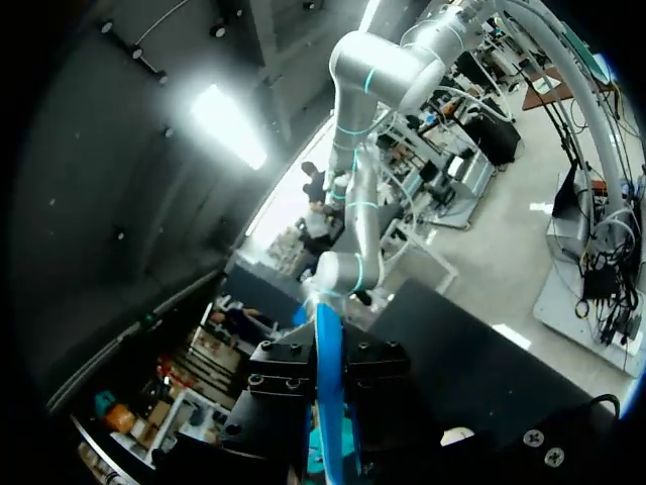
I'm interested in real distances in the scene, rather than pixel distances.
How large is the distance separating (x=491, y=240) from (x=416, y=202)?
1.850 metres

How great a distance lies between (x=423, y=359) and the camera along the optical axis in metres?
0.443

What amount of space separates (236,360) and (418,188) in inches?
192.03

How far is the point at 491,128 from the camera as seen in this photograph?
131.2cm

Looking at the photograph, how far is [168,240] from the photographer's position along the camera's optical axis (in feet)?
11.229

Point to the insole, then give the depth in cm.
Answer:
(328, 375), 8.2 cm

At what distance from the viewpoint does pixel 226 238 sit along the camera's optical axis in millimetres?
6010

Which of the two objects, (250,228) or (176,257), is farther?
(250,228)

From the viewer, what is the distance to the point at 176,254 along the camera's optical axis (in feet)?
13.224

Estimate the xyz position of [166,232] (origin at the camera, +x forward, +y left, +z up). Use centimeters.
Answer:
(320.0, 313.3, 30.2)

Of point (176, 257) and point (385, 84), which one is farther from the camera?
point (176, 257)

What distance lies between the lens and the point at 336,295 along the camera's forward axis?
56.6 centimetres

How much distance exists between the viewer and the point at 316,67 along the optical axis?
3.458 metres

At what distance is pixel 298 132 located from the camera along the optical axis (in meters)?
5.391

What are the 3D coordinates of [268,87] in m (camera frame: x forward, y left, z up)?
(2.606, 0.975, 2.588)

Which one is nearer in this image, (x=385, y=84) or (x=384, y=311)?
(x=385, y=84)

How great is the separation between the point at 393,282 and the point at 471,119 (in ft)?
6.566

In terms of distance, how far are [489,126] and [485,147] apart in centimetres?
25.6
